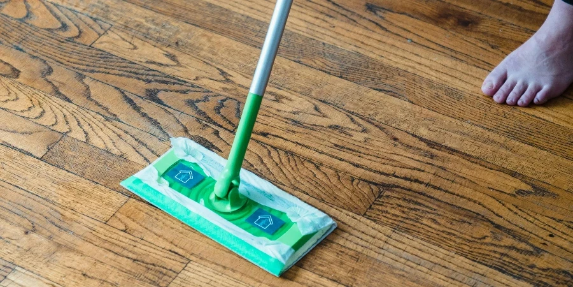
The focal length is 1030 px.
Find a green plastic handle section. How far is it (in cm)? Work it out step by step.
Pixel: (238, 150)
Edge pixels: (224, 198), (254, 94)
Span in pixels = √((254 - 224)² + (198 - 94)²) = 108 px
True span ≈ 13.5 cm
Depth = focal length × true span / span in pixels = 1030 × 13.5 / 108 = 128.8 cm
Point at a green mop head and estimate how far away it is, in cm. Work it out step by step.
Pixel: (240, 228)
Edge pixels: (144, 168), (314, 245)
Span in pixels = √((314 - 144)² + (245 - 168)²) = 187 px
True span ≈ 23.7 cm
Depth = focal length × true span / span in pixels = 1030 × 23.7 / 187 = 130.5 cm
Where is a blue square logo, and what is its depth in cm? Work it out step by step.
Pixel: (184, 175)
Edge pixels: (167, 171), (202, 180)
Span in pixels = √((202 - 167)² + (180 - 171)²) = 36 px
True span ≈ 4.6 cm
Depth = focal length × true span / span in pixels = 1030 × 4.6 / 36 = 131.6 cm
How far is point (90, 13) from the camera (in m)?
1.648
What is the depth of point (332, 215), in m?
1.334
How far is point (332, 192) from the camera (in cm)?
136.5
